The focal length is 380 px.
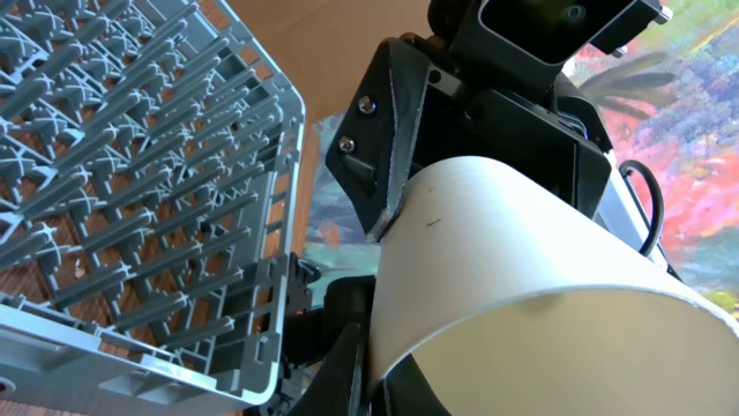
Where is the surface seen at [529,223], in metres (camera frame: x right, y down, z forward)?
(0.037, 0.003, 0.086)

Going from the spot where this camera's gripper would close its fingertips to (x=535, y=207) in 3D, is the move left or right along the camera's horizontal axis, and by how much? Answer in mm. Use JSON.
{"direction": "right", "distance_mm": 43}

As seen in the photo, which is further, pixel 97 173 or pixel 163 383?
pixel 97 173

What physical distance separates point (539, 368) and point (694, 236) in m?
1.257

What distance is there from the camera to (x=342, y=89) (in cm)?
79.2

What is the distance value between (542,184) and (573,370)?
8.9 cm

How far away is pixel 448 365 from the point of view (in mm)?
126

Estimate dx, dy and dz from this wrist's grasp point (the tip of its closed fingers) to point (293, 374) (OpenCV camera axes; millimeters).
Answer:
(-94, 171, 367)

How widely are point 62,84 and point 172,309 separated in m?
0.245

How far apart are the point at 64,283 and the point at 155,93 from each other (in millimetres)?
256

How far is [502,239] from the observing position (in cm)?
8.2

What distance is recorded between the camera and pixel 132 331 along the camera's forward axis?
1.114ft

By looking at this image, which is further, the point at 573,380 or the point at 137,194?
the point at 137,194

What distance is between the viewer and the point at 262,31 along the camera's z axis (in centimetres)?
71.5

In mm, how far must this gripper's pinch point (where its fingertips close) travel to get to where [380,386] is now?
26

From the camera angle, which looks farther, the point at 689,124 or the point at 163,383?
the point at 689,124

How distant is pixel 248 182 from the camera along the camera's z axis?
532mm

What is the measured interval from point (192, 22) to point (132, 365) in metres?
0.461

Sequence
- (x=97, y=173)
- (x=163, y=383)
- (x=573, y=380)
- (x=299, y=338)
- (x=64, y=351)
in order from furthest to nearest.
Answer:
(x=299, y=338)
(x=97, y=173)
(x=163, y=383)
(x=64, y=351)
(x=573, y=380)

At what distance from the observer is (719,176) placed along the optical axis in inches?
36.60

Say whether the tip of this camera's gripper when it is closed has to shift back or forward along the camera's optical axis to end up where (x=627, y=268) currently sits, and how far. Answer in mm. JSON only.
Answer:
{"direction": "back", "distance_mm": 25}

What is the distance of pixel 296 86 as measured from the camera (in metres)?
0.787

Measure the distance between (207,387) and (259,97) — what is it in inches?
18.47

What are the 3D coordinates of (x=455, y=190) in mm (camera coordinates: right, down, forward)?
(25, -6, 112)

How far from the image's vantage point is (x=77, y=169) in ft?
1.107

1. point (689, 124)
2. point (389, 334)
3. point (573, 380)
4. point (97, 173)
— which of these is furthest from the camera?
point (689, 124)

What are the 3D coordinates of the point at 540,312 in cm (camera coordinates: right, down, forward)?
(5.8, 3.5, 12.7)
